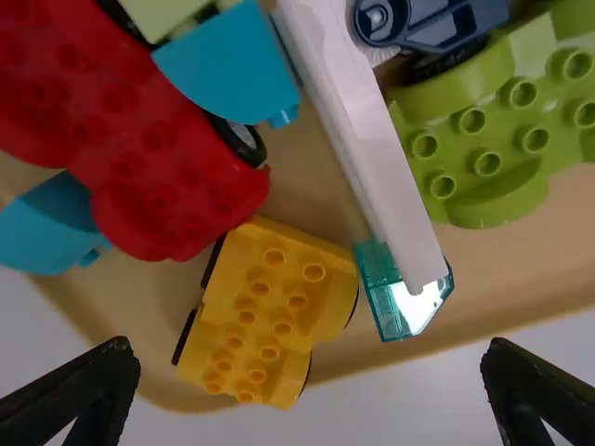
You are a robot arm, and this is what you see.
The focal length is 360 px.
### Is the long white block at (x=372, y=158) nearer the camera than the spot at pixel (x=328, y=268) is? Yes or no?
Yes

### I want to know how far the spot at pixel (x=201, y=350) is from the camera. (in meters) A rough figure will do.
0.17m

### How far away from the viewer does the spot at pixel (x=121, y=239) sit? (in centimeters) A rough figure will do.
14cm

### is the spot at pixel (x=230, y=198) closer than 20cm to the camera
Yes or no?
Yes

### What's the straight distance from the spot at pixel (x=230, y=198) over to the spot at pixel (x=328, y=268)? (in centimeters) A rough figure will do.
5cm

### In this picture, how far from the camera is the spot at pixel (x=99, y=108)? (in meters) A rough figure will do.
0.12m

